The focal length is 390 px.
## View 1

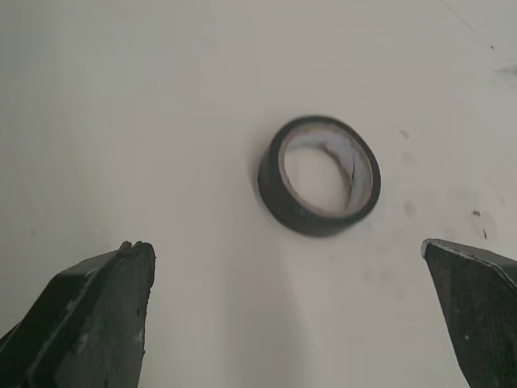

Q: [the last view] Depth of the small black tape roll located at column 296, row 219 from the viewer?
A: Looks like 0.148 meters.
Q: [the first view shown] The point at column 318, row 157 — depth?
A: Looks like 0.167 meters.
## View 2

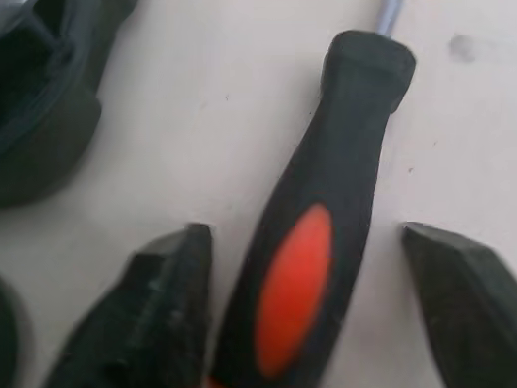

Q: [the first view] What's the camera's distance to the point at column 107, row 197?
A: Roughly 0.134 meters from the viewpoint.
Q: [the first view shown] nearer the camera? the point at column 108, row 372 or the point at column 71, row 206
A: The point at column 108, row 372 is the nearer one.
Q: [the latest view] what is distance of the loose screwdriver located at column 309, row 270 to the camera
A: The loose screwdriver located at column 309, row 270 sits about 0.077 meters away.
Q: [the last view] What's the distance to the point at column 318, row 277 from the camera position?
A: 0.076 meters from the camera.
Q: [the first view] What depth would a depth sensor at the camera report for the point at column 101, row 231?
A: It's roughly 0.128 meters from the lens.
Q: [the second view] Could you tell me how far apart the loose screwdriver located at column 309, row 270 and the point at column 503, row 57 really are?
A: About 0.091 meters apart.
